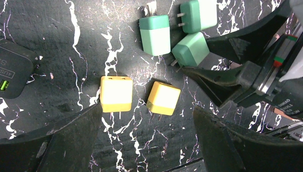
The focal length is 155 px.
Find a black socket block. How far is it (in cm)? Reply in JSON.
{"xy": [14, 67], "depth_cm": 14.8}
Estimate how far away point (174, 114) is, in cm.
28.4
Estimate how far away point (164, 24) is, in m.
0.181
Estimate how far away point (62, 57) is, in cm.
18.9
